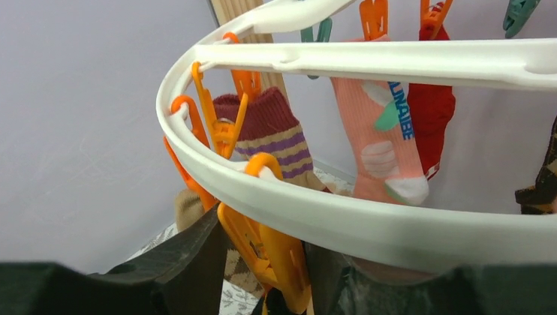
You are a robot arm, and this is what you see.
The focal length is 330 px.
| the surface at (75, 39) camera distance | 56.3 cm. |
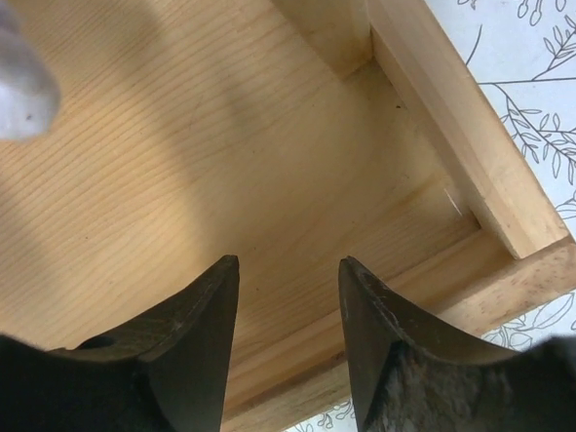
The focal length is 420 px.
| the surface at (297, 77) camera distance | 17.4 cm. |
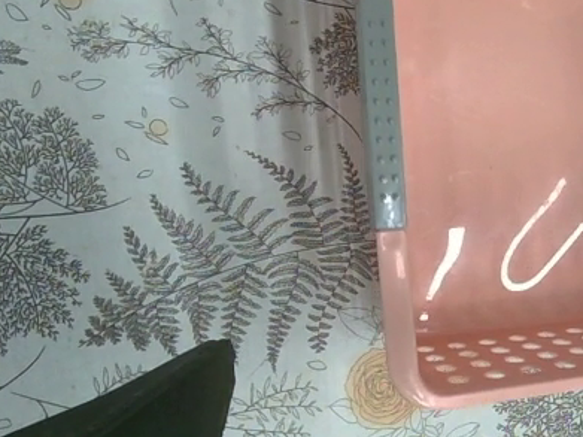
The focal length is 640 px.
| the surface at (327, 428) camera distance | 30.3 cm. |
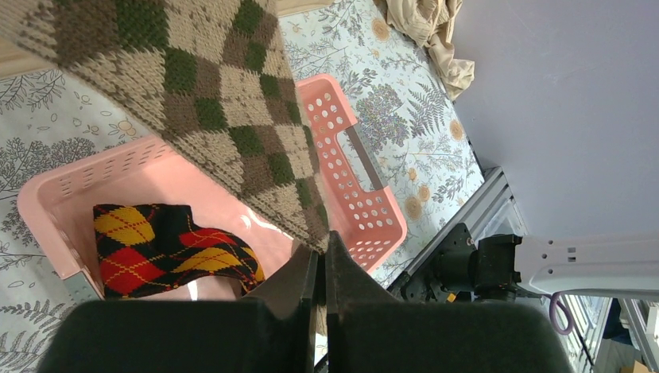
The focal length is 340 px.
| the surface at (129, 146) camera distance | 24.4 cm. |
